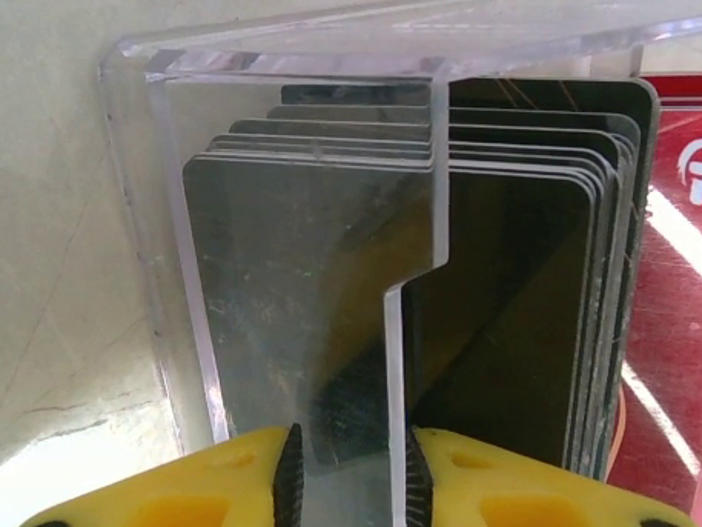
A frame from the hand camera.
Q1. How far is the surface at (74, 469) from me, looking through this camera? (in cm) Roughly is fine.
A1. 10

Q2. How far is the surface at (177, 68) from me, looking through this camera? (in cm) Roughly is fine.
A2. 9

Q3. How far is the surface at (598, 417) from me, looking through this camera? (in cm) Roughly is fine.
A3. 9

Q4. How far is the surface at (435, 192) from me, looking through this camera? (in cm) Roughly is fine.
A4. 7

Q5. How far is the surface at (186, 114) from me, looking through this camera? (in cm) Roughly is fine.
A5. 9

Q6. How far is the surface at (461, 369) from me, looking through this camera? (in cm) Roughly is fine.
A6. 8

